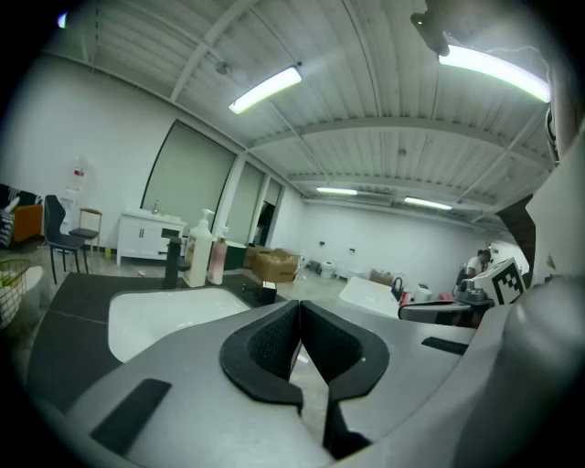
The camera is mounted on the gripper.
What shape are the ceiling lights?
Long and narrow.
Does the white pump bottle at x=199, y=249 appear deeper in the image than the pink bottle at x=218, y=256?
no
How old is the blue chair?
Can't tell from the photo.
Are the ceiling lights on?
Yes, they are lit.
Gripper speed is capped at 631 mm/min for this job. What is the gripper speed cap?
631 mm/min
